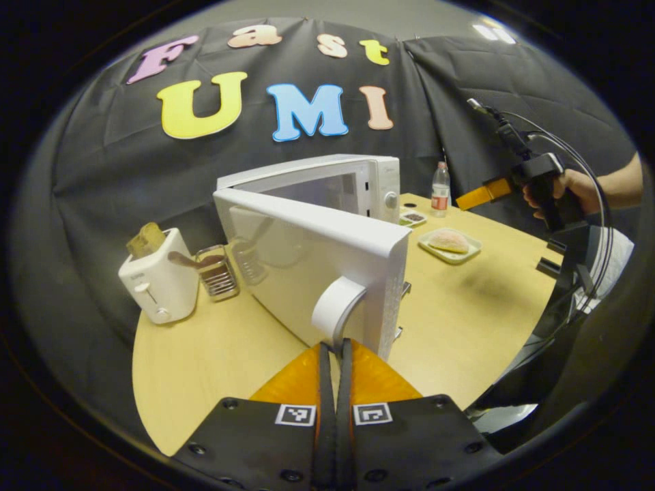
### Determine whether the spot at pixel (202, 393) or the spot at pixel (273, 204) is closer to the camera.
The spot at pixel (273, 204).

### How far into the scene is the spot at pixel (457, 303), counting from the camera? Report lengths in metres.
Roughly 0.371 m.

### Measure the straight-line distance from the spot at pixel (265, 283) to the spot at pixel (310, 281). Report lengths in metres.
Roughly 0.137 m.

### Can you tell how far the spot at pixel (265, 283) is from the camera? Report lengths in metres.
Roughly 0.300 m.

